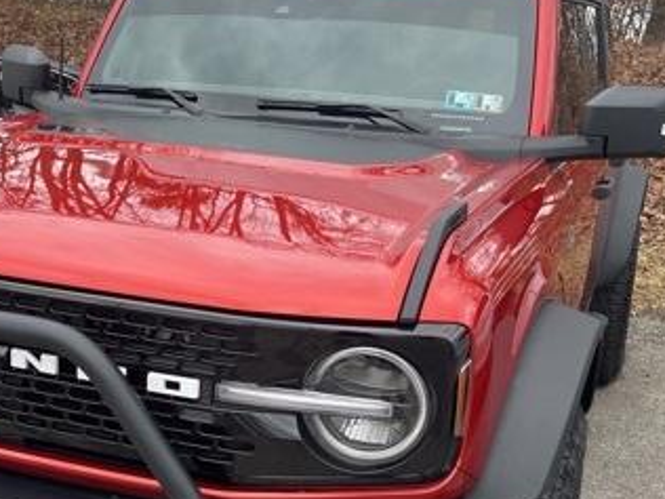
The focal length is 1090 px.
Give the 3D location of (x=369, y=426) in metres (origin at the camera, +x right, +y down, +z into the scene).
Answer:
(0.07, 0.33, 2.01)

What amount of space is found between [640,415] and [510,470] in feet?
10.5

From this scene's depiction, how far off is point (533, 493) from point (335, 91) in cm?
160

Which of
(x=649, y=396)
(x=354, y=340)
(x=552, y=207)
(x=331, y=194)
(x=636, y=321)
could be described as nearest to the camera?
(x=354, y=340)

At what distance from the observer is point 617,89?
10.0ft

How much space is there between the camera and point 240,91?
335 cm

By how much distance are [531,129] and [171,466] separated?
1.71 m

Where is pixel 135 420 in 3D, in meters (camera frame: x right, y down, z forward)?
(-0.35, 0.31, 1.92)

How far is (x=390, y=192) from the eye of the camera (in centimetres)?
254

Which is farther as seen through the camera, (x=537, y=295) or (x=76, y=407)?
(x=537, y=295)

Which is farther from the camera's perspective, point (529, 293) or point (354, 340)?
point (529, 293)

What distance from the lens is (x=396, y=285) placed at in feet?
6.51

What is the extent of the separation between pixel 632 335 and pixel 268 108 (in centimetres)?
399

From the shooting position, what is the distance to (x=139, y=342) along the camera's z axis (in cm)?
201

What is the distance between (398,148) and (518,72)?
0.54 m

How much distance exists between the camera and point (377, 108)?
320cm

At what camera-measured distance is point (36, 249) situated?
2.09 m

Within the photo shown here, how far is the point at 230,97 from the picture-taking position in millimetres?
3337

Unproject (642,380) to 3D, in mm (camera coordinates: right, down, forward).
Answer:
(1592, 674, 5652)

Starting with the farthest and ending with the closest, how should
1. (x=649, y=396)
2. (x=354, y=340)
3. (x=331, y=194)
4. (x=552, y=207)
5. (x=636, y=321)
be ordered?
(x=636, y=321), (x=649, y=396), (x=552, y=207), (x=331, y=194), (x=354, y=340)

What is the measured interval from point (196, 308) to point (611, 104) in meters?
1.51

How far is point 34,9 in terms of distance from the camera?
53.4 feet

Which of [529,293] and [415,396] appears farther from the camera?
[529,293]
